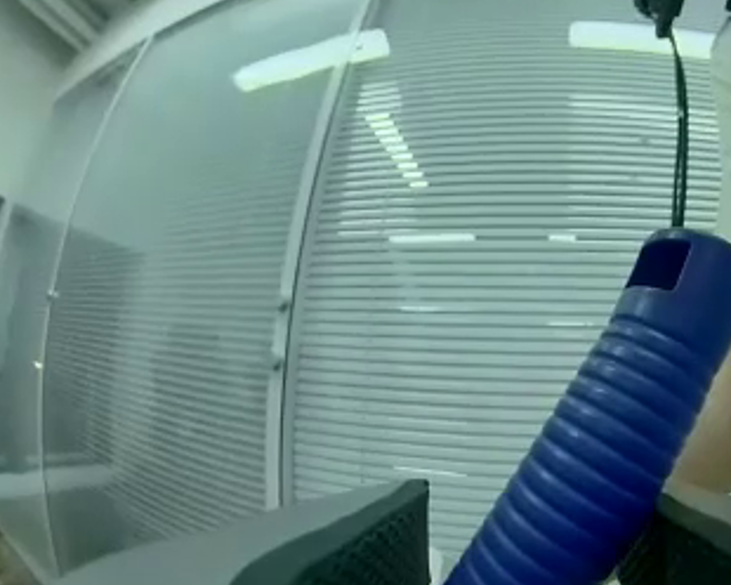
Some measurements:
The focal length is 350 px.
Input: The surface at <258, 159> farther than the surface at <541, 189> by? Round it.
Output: 35 cm
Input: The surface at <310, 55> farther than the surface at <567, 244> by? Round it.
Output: 44 cm
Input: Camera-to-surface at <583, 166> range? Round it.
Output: 60 cm
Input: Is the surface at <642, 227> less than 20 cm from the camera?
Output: no
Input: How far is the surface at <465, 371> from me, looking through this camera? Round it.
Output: 63 cm
